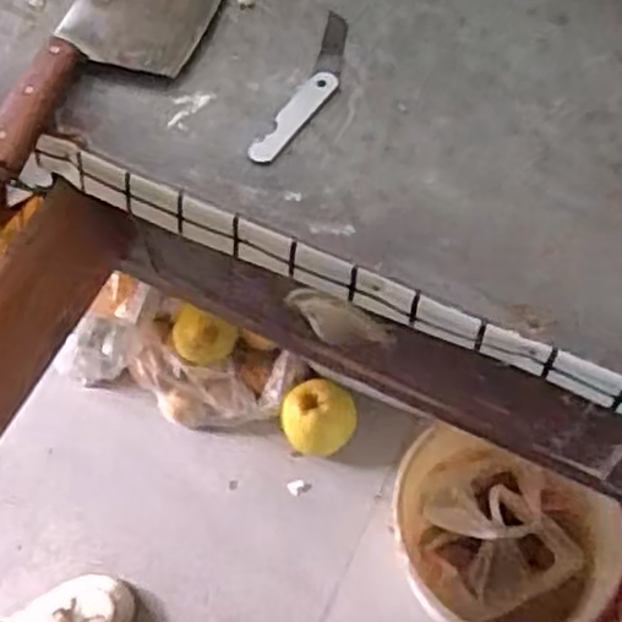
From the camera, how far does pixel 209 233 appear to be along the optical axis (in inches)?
22.04

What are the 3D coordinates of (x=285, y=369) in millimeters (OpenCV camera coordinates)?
(-38, 86, 1309)

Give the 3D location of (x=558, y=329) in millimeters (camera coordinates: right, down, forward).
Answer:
(139, 10, 489)

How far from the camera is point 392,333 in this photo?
0.617 meters

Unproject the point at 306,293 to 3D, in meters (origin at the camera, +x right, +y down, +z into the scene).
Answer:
(-0.003, -0.014, 0.628)

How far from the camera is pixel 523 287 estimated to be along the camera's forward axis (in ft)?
1.644

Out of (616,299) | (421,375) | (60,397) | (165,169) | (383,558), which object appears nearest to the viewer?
(616,299)

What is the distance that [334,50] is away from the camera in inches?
23.44

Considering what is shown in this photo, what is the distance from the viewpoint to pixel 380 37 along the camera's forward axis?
601 millimetres

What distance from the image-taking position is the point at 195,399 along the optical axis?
1.310m

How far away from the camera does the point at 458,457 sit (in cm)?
112.9

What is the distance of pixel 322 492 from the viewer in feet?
4.167

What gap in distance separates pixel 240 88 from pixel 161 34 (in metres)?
0.072

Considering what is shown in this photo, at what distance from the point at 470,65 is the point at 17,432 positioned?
105.2 cm

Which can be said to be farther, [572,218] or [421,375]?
[421,375]

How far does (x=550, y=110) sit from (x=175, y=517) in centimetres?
95.2

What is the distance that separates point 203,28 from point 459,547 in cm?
77.9

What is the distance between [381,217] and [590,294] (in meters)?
0.132

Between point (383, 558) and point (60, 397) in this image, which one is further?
point (60, 397)

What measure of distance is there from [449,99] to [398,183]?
7.5cm

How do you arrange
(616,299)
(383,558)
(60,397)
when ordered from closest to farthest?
(616,299) → (383,558) → (60,397)

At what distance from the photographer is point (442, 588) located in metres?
1.025

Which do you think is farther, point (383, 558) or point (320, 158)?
point (383, 558)
